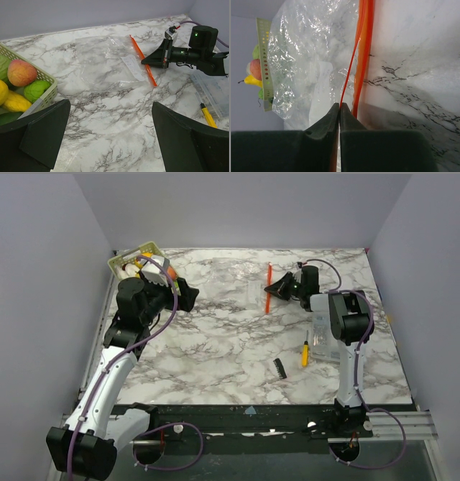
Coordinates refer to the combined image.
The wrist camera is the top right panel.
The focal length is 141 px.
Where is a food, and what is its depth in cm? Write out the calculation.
Pixel: (254, 68)
Opposite edges: (254, 59), (256, 79)
Span in pixels = sqrt((256 - 254)^2 + (79 - 59)^2) = 20 px
Real span: about 5.8 cm
Depth = focal length * real span / span in pixels = 141 * 5.8 / 20 = 40.9 cm
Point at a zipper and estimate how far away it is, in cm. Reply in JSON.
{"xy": [365, 43], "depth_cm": 12.7}
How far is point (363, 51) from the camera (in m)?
0.13
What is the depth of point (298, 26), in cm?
33.6
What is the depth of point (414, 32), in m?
0.09
